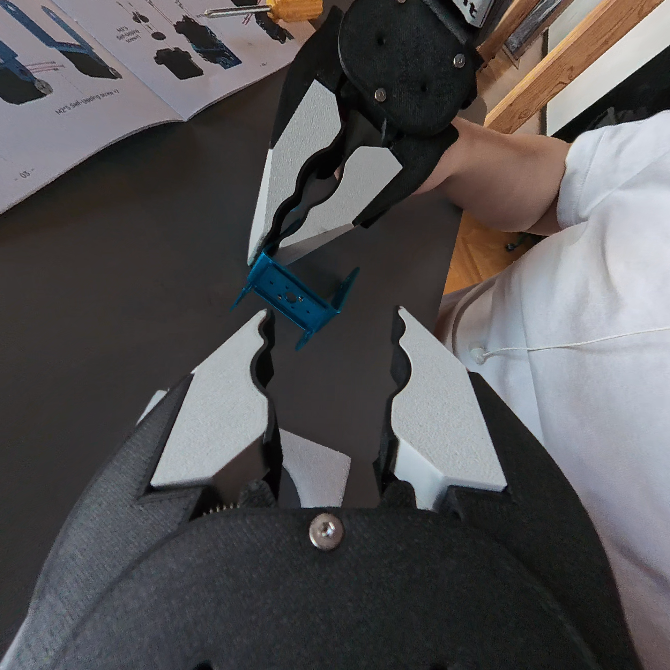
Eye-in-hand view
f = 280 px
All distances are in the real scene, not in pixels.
distance from the point at (438,415) to the point at (68,302): 176 millimetres.
further back: the point at (66,136) or the point at (643,204): The point at (643,204).
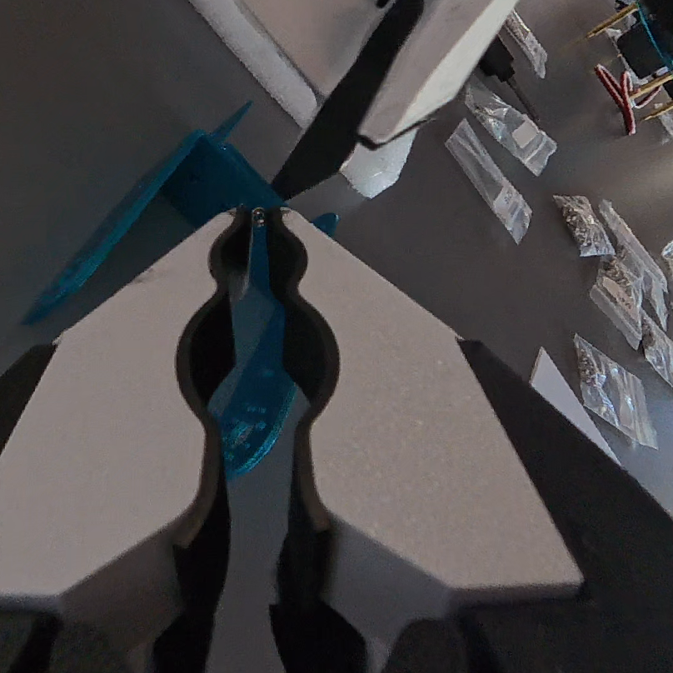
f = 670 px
distance from the point at (449,573) to the point at (336,147): 147 millimetres.
further back: the point at (93,594) or the point at (261,117): The point at (261,117).
